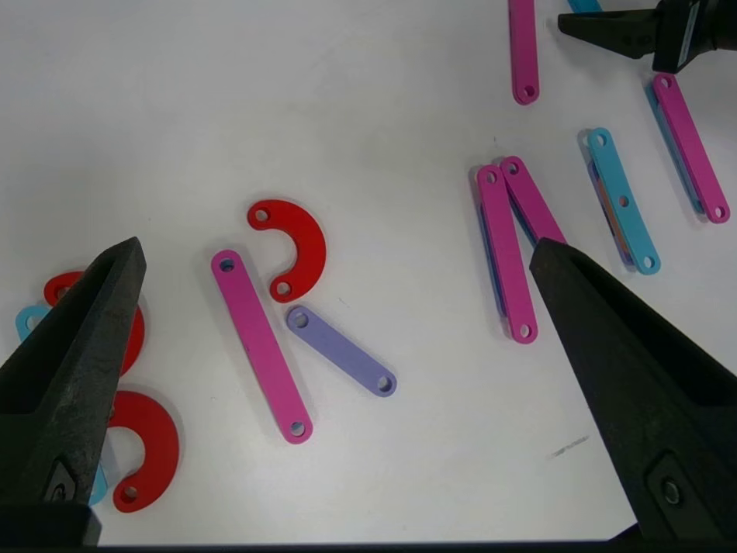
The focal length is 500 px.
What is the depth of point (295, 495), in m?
0.320
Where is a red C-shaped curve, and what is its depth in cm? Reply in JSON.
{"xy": [140, 416], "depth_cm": 30.2}
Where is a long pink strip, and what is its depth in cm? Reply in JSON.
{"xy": [499, 223], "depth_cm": 35.7}
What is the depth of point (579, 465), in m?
0.361
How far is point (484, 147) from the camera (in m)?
0.372
